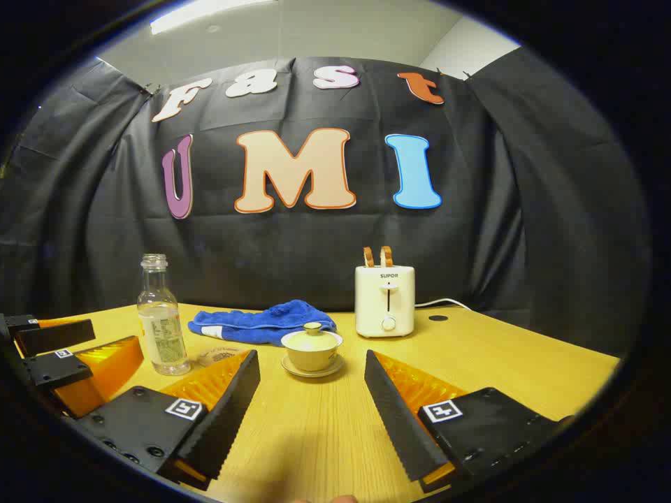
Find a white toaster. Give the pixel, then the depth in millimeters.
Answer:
(385, 300), 446 millimeters

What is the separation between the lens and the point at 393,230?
26.75 inches

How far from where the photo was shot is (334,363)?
0.302m

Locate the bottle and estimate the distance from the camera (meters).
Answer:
(161, 321), 0.221 meters

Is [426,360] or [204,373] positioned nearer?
[204,373]

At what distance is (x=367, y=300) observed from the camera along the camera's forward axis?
0.459 metres

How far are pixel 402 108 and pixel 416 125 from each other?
0.339ft

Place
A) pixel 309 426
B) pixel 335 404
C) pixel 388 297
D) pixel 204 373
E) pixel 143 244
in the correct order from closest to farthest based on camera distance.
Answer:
pixel 204 373, pixel 309 426, pixel 335 404, pixel 388 297, pixel 143 244

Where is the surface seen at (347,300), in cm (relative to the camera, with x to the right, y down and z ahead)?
(4.2, 18.2, 70.7)

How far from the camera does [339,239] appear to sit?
67.8 cm

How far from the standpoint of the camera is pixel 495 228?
64.0 cm

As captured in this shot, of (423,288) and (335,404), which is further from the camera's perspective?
(423,288)

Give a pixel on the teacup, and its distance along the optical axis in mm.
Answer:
[312, 348], 277 mm

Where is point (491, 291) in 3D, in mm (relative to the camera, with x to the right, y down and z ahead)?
(580, 160, 660)

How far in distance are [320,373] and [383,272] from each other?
25.8 cm

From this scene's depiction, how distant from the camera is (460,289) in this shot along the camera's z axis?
67.8 cm

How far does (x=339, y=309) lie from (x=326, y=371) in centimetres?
43.2

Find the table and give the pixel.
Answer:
(499, 356)

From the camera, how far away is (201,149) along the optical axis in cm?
62.5

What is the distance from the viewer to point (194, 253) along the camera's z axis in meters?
0.658

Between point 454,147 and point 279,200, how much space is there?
68.7 cm
